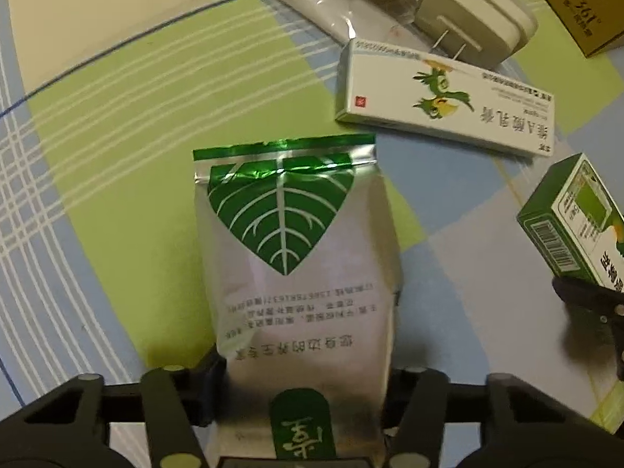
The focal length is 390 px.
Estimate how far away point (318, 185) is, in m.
0.104
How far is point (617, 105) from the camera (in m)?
0.242
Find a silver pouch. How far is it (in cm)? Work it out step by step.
Location: (298, 268)
Edge pixels: (211, 312), (398, 295)
Span in the image = √((398 − 211)² + (312 − 295)²) = 188 px
Physical span ≈ 5.3 cm
Distance = focal length × physical span / span in the image = 390 × 5.3 / 188 = 11.0 cm
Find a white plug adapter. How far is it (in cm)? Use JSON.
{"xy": [471, 20], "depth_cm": 16.6}
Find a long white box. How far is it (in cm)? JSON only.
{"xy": [445, 104], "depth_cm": 17.9}
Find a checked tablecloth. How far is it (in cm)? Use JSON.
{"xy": [42, 144], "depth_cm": 17.3}
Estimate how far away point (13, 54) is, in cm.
17.1
